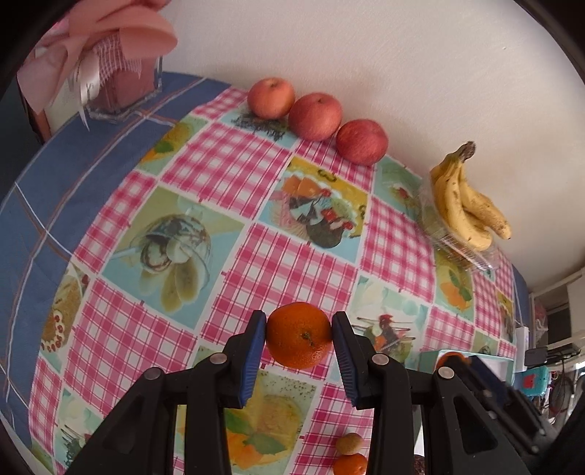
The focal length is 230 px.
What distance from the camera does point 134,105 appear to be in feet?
0.747

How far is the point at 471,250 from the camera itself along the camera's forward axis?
0.256 metres

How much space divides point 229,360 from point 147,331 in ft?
0.446

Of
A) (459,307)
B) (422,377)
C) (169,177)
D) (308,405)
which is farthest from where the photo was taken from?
(459,307)

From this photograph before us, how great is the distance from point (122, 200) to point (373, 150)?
1.053 feet

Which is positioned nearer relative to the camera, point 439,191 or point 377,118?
point 439,191

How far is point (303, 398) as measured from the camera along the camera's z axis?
17.7cm

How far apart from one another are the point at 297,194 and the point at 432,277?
0.211 meters

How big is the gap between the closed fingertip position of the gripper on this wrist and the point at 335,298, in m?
0.099

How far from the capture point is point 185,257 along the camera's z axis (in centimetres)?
19.1

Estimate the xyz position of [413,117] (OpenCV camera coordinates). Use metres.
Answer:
(0.193, -0.230, 0.281)

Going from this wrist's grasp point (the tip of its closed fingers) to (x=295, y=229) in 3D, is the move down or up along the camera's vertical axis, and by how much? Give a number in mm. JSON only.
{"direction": "up", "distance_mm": 64}

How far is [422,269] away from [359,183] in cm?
14.7

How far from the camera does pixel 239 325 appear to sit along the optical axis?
185mm

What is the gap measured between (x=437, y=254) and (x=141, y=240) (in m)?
0.384

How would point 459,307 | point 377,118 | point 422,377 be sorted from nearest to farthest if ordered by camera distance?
point 422,377 → point 459,307 → point 377,118

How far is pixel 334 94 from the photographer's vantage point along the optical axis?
29.5 centimetres

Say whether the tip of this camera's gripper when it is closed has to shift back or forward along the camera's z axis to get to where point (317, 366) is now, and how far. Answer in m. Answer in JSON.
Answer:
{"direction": "forward", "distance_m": 0.061}

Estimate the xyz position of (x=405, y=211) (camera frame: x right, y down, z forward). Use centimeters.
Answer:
(16.6, -7.0, 30.9)

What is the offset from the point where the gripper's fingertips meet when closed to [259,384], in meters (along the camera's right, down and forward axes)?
(-0.031, 0.075, 0.040)

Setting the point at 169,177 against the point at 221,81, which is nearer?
the point at 169,177

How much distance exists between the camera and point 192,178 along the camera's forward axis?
0.219m

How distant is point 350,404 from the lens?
185mm

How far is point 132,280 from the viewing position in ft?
0.547

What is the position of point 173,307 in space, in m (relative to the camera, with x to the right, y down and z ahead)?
(-0.108, 0.044, 0.172)

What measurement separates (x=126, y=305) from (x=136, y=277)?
0.092 ft

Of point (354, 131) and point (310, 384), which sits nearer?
point (310, 384)
